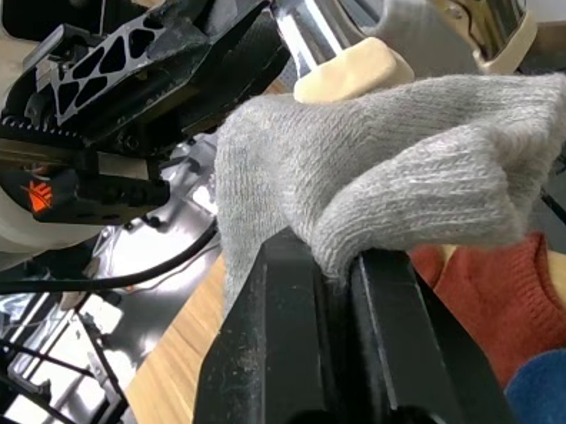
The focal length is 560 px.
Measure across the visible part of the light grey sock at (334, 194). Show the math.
True size ≈ 6.2 cm
Opposite edges: (219, 207), (546, 172)
Size in pixels = √((546 − 219)² + (207 − 172)²) = 329 px
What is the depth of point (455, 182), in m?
0.07
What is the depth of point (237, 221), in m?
0.11
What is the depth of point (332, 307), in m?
0.08
